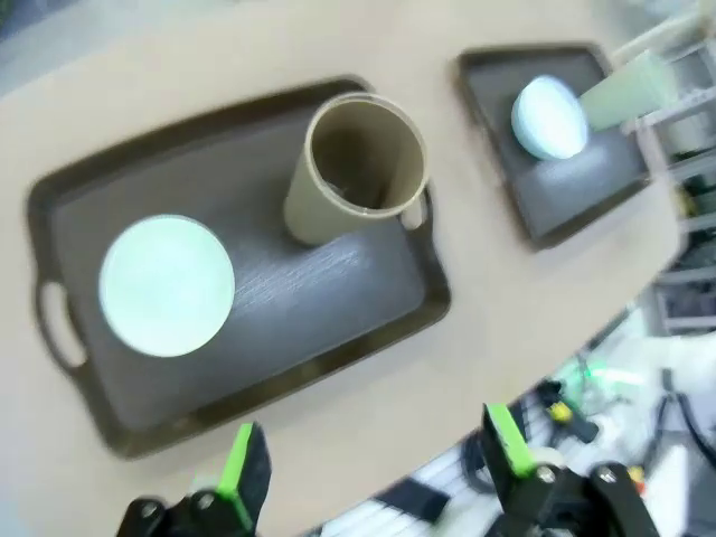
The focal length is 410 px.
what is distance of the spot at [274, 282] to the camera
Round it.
~41cm
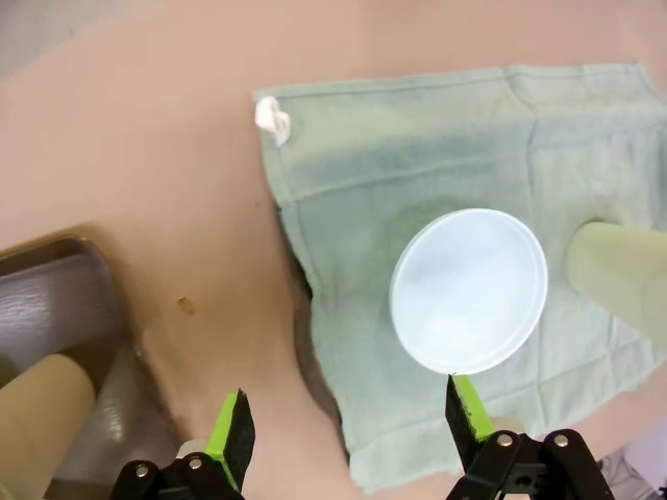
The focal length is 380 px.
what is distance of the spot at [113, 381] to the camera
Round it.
~26cm
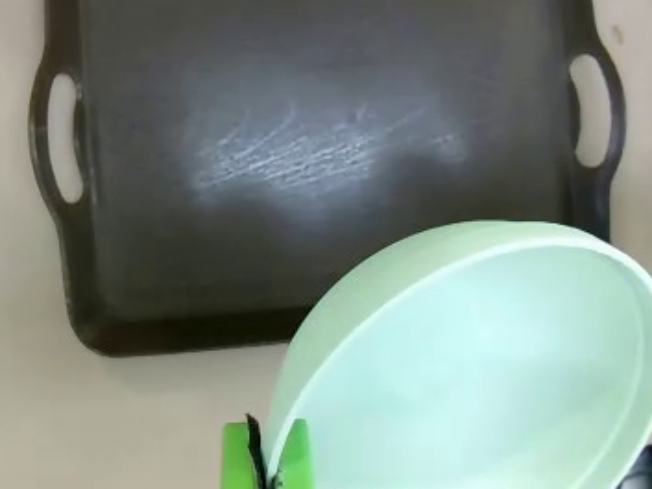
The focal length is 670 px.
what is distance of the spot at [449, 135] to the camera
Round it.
~50cm
